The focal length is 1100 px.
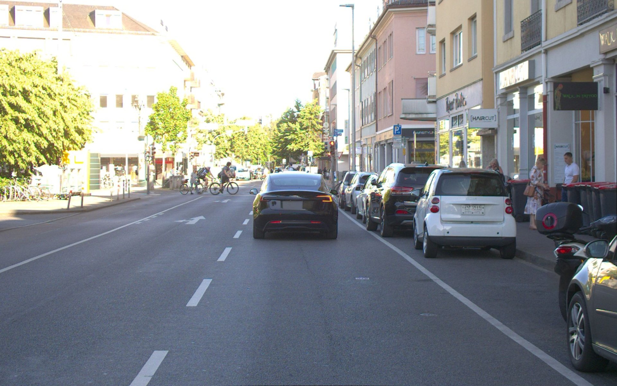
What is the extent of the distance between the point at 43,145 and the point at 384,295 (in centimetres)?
3866

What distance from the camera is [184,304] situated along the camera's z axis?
1243 centimetres

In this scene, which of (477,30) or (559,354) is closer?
(559,354)

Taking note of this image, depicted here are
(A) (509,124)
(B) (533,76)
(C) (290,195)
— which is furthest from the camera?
(A) (509,124)

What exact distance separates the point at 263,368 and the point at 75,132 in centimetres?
5008

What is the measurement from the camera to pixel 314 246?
21.4 m

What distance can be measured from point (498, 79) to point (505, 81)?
2526mm

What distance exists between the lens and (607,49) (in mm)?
23452

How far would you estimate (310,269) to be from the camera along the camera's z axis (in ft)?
55.1

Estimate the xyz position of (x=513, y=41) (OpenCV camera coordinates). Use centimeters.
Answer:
(631, -445, 3356)

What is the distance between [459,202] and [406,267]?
2242mm

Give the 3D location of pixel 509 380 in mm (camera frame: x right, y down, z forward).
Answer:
(1485, 1387, 8050)

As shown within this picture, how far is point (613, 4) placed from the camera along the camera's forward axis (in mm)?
22536

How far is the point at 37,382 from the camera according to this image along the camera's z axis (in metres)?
7.81

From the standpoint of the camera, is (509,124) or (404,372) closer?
(404,372)

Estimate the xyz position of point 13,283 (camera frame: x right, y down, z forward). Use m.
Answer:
(-3.96, 1.26, 14.85)

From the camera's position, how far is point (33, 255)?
19.2 m

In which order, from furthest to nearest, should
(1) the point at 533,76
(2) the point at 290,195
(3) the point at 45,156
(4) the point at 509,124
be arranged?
(3) the point at 45,156, (4) the point at 509,124, (1) the point at 533,76, (2) the point at 290,195

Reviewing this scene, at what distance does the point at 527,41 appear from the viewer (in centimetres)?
3160

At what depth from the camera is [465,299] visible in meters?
13.1

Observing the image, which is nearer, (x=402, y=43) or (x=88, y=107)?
(x=88, y=107)

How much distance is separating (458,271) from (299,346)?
749cm

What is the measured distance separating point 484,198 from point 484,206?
0.44ft
